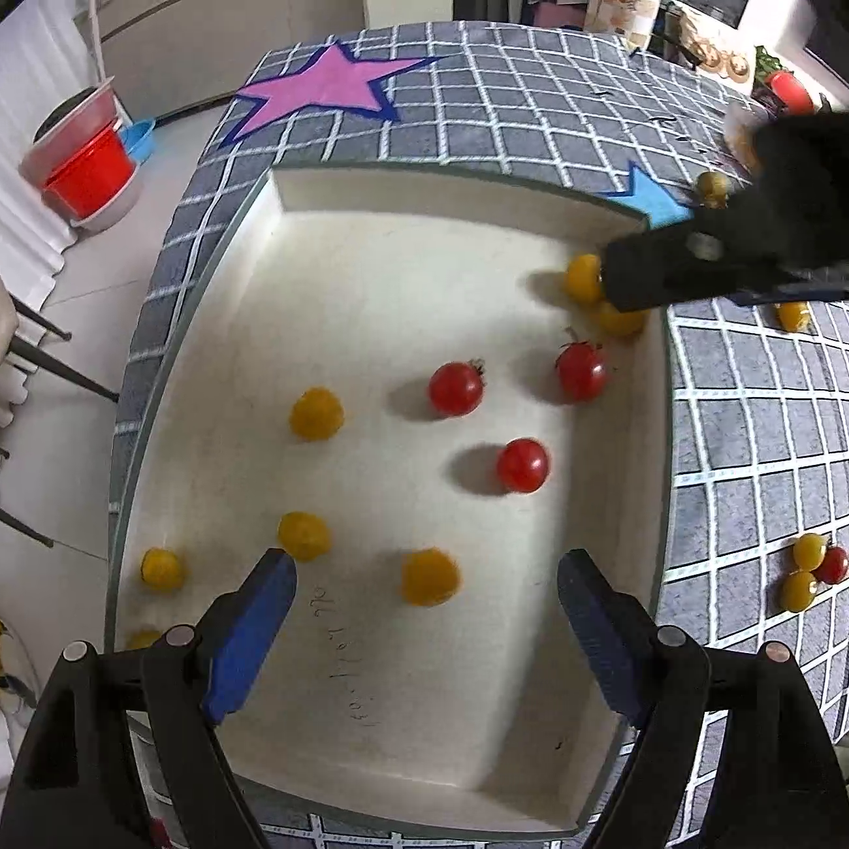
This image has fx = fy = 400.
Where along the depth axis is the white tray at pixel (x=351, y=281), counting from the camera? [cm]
19.0 centimetres.
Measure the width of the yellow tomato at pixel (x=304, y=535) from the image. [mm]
20 millimetres.
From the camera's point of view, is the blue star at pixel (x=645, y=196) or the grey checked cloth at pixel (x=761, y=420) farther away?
The blue star.
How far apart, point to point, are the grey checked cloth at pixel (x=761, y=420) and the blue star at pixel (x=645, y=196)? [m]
0.168 metres.
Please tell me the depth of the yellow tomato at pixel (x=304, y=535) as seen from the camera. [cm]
14.3 centimetres.
